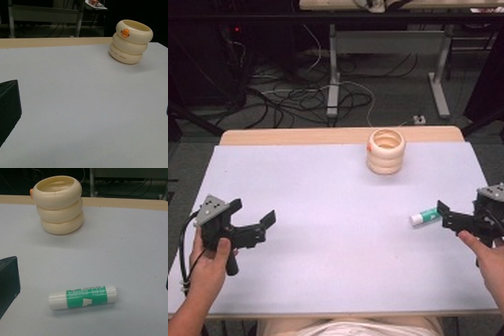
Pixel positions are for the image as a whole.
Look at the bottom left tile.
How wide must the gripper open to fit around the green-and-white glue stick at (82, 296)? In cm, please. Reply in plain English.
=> In reality, the green-and-white glue stick at (82, 296) is 2.5 cm wide.
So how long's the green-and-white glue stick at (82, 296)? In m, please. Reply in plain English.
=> The estimate for the length of the green-and-white glue stick at (82, 296) is 0.096 m.
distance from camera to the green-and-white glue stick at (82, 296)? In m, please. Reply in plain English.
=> The green-and-white glue stick at (82, 296) lies at roughly 0.211 m from the camera.
